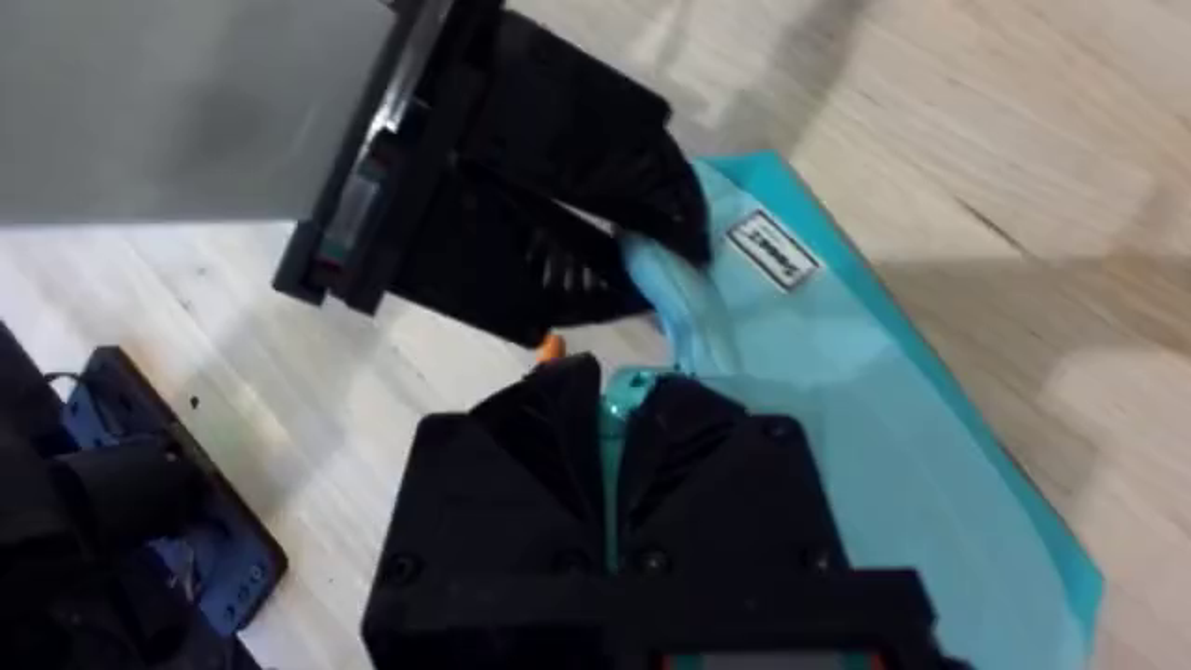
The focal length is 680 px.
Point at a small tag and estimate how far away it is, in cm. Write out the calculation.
Location: (763, 241)
Edge pixels: (742, 222), (803, 279)
Size in pixels = sqrt((803 - 742)^2 + (279 - 222)^2) = 83 px
Real size ≈ 3.0 cm
Depth = focal length * real size / size in pixels = 680 * 3.0 / 83 = 24.6 cm
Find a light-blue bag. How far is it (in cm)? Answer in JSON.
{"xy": [791, 334], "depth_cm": 22.4}
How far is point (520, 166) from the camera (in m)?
0.189
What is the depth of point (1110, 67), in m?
0.252
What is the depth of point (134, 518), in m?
0.385
